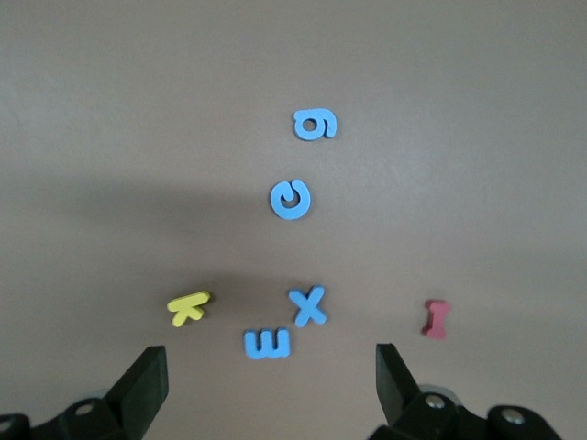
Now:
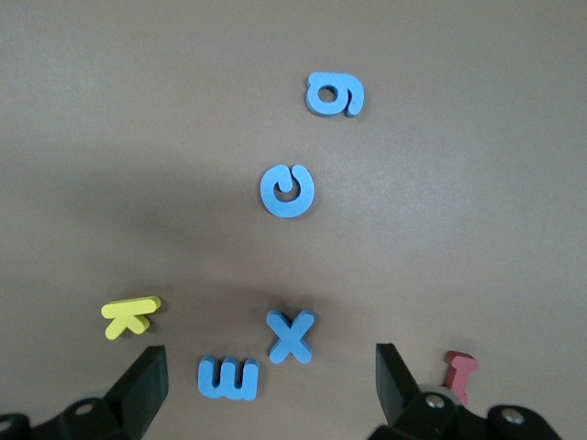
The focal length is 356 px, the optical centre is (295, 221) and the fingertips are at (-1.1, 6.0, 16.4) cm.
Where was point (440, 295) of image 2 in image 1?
[415, 259]
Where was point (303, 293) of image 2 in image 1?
[313, 273]
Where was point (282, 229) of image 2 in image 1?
[291, 228]
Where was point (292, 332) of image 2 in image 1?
[309, 302]
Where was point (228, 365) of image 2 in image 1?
[266, 333]
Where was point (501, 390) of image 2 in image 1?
[470, 323]
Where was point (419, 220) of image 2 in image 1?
[391, 207]
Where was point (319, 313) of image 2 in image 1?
[327, 286]
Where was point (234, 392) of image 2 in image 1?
[273, 352]
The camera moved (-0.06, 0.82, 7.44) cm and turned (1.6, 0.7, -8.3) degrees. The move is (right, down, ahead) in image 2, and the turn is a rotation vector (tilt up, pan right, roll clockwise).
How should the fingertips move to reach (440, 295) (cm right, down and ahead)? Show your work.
In image 1: (415, 259)
Lens distortion: small
Without the rotation = (415, 259) rotated by (-1.6, -0.7, 8.3) degrees = (403, 286)
Shift in x = 403 - 440 = -37 px
Pixels from centre = 403 - 295 = 108 px
Depth = (focal length * move right - pixels from centre * move ahead) / shift = (356 * (-0.06) - 108 * 7.44) / (-37) = (-21.36 - 803.52) / (-37) = -824.88 / (-37) = 22.3 cm
Right of the camera = (x - centre x) * depth / focal length = (440 - 295) * 22.3 / 356 = 9.1 cm
Down from the camera = (y - centre y) * depth / focal length = (295 - 221) * 22.3 / 356 = 4.6 cm
Offset = (right, down, depth) - fingertips = (9.1, 4.6, 22.3) - (-1.1, 6.0, 16.4) = (10.2, -1.4, 5.9) cm
Would closing now pinch that exact spot? no
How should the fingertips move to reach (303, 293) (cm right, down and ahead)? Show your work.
In image 1: (313, 273)
Lens distortion: small
Without the rotation = (313, 273) rotated by (-1.6, -0.7, 8.3) degrees = (300, 285)
Shift in y = 285 - 293 = -8 px, too small to triangulate
Depth ~ 21.9 cm
Right of the camera = (x - centre x) * depth / focal length = (303 - 295) * 21.9 / 356 = 0.5 cm
Down from the camera = (y - centre y) * depth / focal length = (293 - 221) * 21.9 / 356 = 4.4 cm
Offset = (right, down, depth) - fingertips = (0.5, 4.4, 21.9) - (-1.1, 6.0, 16.4) = (1.6, -1.6, 5.5) cm
Would closing now pinch that exact spot? no
